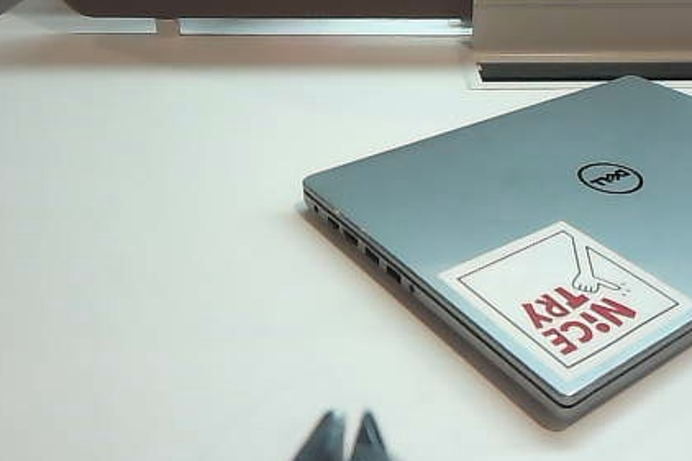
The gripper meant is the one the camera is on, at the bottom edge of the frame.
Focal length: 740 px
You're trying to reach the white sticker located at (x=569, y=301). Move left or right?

right

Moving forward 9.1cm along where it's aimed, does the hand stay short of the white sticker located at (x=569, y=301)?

yes

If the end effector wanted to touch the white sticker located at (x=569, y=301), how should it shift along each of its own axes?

right: 7.8cm, down: 16.2cm and forward: 21.4cm

